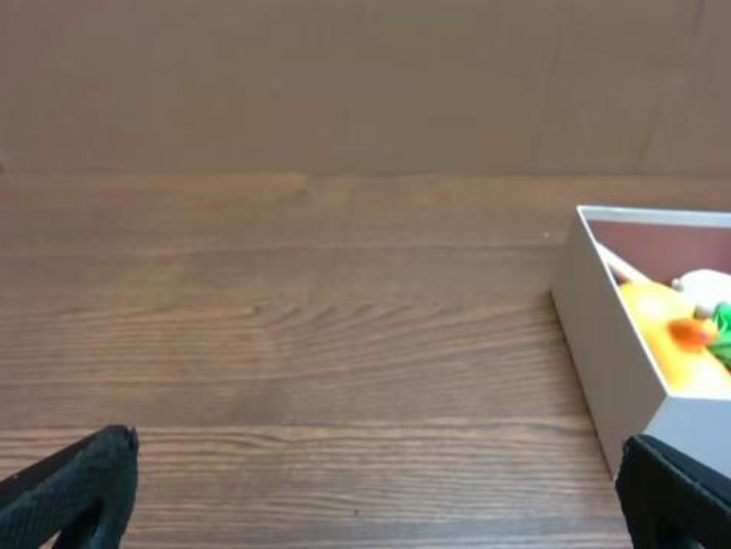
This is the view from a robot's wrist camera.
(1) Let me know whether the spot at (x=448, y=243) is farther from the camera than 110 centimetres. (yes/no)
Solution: No
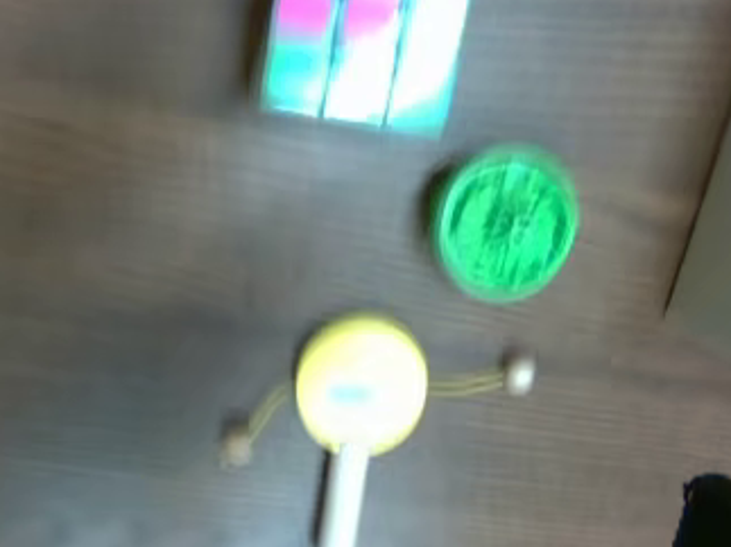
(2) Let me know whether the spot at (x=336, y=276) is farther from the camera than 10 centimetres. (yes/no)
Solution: Yes
